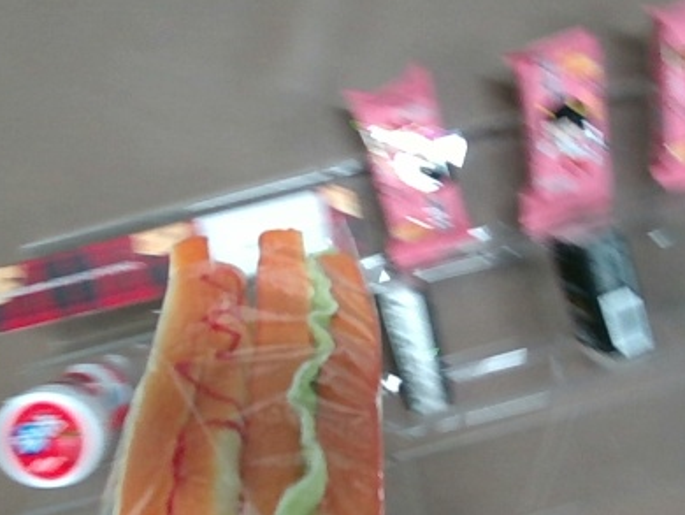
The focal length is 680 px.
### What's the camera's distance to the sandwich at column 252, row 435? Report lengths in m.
0.122 m

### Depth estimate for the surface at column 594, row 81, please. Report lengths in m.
0.467 m

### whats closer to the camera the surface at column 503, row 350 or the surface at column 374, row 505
the surface at column 374, row 505

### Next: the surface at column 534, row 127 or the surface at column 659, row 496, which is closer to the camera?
the surface at column 534, row 127

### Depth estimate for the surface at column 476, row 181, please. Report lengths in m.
0.533 m

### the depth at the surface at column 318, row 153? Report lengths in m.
0.525 m

